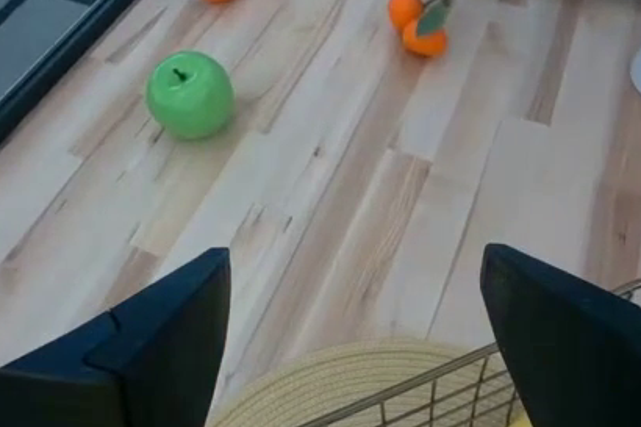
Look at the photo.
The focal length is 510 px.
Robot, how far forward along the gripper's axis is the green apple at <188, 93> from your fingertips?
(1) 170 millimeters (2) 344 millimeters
(2)
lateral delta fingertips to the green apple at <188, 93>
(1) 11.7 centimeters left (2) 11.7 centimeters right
(1)
